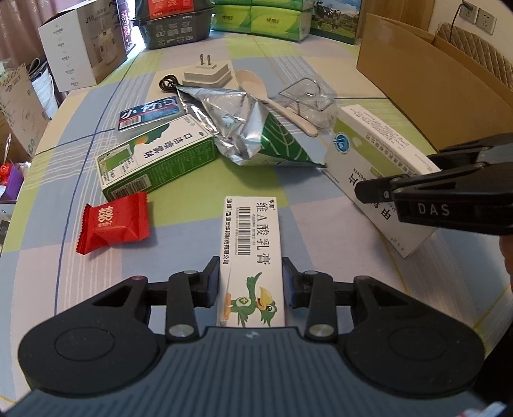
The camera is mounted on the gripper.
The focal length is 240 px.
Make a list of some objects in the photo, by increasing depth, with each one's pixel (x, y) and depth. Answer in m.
1. red candy packet: [122, 220]; 0.171 m
2. green white spray box: [363, 147]; 0.173 m
3. green white spray box: [157, 157]; 0.200 m
4. silver green foil bag: [244, 131]; 0.204 m
5. blue small packet: [133, 122]; 0.239 m
6. white power adapter: [210, 74]; 0.304 m
7. clear plastic packaging: [305, 97]; 0.313 m
8. wooden spoon: [248, 81]; 0.316 m
9. black plastic container: [193, 26]; 0.439 m
10. green tissue pack: [289, 24]; 0.444 m
11. green tissue pack: [235, 18]; 0.485 m

